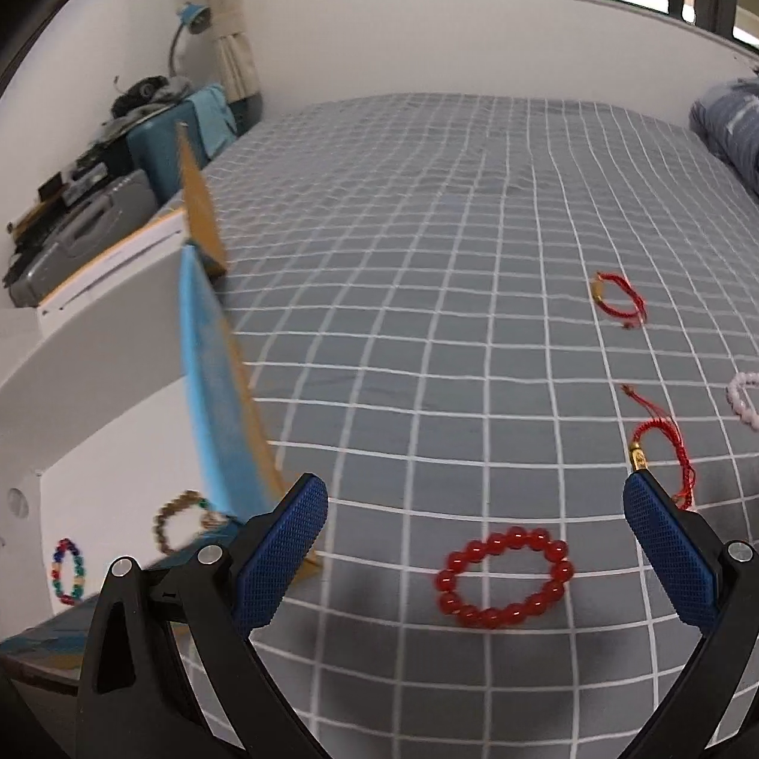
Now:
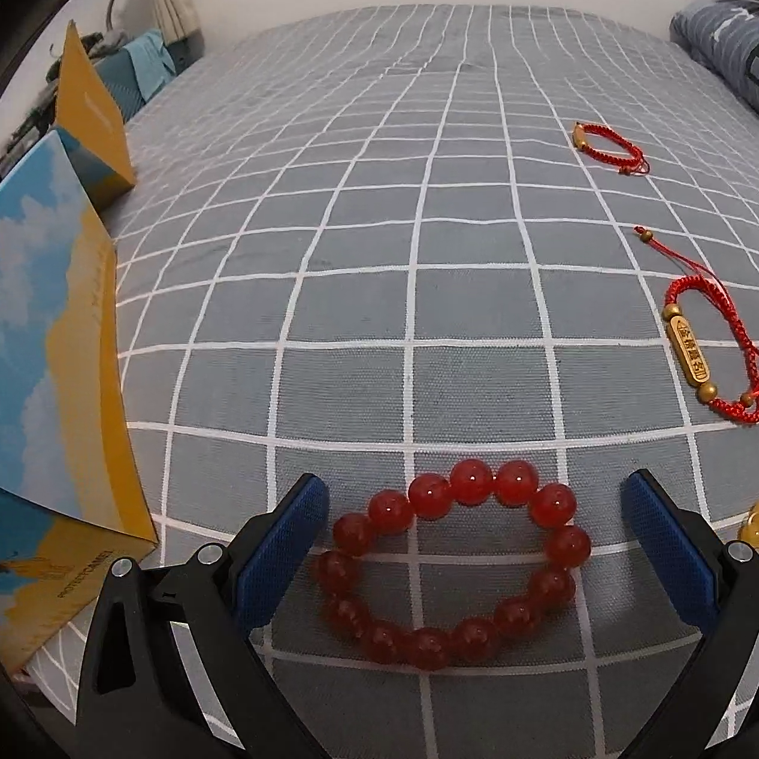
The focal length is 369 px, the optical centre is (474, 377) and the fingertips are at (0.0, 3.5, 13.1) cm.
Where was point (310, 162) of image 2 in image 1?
[403, 307]
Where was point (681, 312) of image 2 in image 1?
[640, 446]
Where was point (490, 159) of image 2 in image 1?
[532, 320]
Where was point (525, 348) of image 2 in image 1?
[548, 469]
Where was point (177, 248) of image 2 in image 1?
[306, 366]
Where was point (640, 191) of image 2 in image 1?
[634, 345]
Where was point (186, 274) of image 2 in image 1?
[322, 392]
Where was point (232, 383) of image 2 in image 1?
[380, 478]
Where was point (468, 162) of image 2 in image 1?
[517, 322]
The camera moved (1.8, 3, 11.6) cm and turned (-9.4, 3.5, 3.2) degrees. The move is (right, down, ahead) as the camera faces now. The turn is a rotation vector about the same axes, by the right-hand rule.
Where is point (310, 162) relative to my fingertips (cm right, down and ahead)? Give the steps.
In image 1: (403, 307)
Lens distortion: too large to triangulate
Depth ≈ 20.1 cm
Right of the camera ≈ -11.1 cm
Down from the camera ≈ -14.6 cm
From the fingertips = (right, down, depth) − fingertips = (-11.1, -14.6, 20.1) − (0.0, 3.5, 13.1) = (-11.1, -18.1, 7.0) cm
Between the fingers? no
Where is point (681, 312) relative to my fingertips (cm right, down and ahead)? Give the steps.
In image 1: (640, 446)
Lens distortion: large, but it mostly cancels out here
With the camera's turn undone = (640, 446) rotated by (9.4, -3.5, -3.2) degrees = (613, 375)
Disparity in x = 613 − 681 = -68 px
Pixels from centre = 613 − 474 = 139 px
Depth = (focal length × move right − pixels from centre × move ahead) ÷ disparity = (369 × 1.8 − 139 × 11.6) ÷ (-68) = (664.2 − 1612.4) ÷ (-68) = -948.2 ÷ (-68) = 13.9 cm
Right of the camera ≈ 8.9 cm
Down from the camera ≈ -2.8 cm
From the fingertips = (right, down, depth) − fingertips = (8.9, -2.8, 13.9) − (0.0, 3.5, 13.1) = (8.9, -6.3, 0.8) cm
Between the fingers? no
